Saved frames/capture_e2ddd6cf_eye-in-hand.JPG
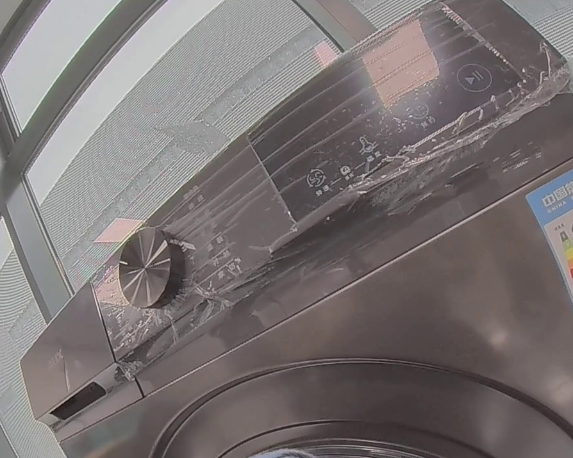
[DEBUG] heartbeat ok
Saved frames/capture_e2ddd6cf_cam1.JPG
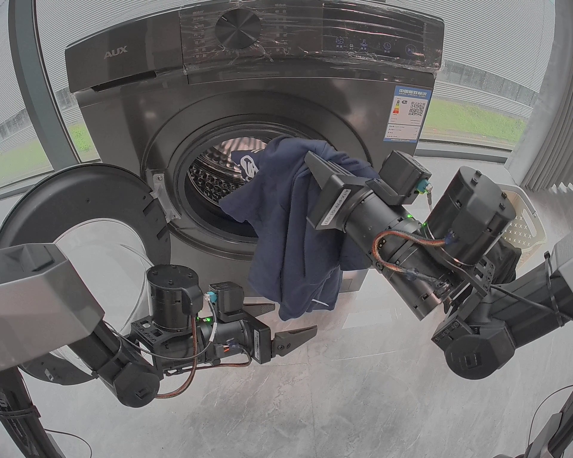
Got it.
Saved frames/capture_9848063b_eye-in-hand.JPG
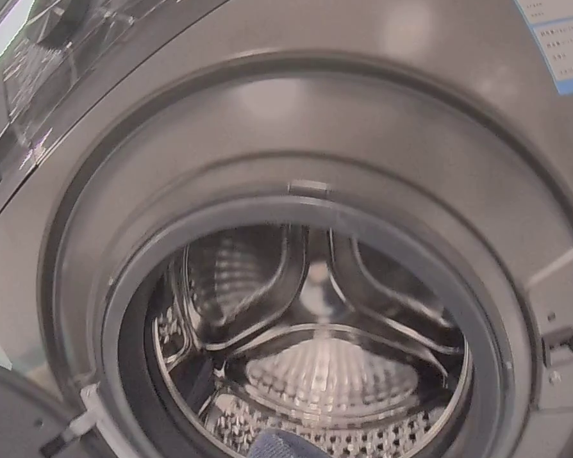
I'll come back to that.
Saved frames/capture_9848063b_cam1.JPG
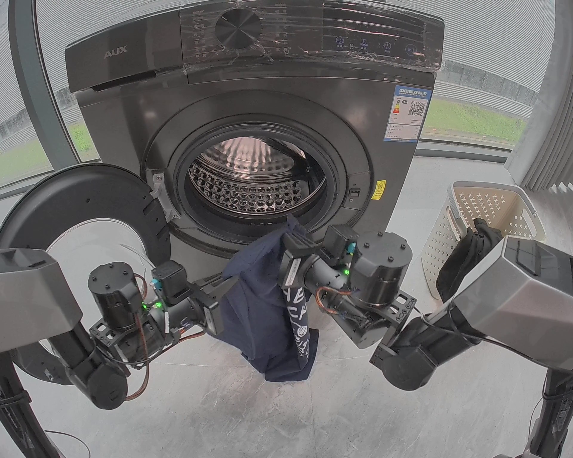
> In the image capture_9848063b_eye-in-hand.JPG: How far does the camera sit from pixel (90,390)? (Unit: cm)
about 25.8 centimetres
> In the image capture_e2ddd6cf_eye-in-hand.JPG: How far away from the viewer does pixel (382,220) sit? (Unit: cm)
about 18.7 centimetres
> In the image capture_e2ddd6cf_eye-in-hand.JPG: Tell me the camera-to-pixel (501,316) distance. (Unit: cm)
about 16.6 centimetres
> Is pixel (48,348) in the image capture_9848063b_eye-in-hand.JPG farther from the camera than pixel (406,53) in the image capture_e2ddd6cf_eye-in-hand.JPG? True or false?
true
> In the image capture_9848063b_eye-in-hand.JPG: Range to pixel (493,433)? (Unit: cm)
about 17.5 centimetres
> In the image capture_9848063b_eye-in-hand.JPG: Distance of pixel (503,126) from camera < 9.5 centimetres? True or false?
false
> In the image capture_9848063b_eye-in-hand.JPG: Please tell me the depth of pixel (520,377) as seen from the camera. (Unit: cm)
about 17.0 centimetres
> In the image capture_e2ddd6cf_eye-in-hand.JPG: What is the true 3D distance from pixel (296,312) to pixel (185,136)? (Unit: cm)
about 107.6 centimetres
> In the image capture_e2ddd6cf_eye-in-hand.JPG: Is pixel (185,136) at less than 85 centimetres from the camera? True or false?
false
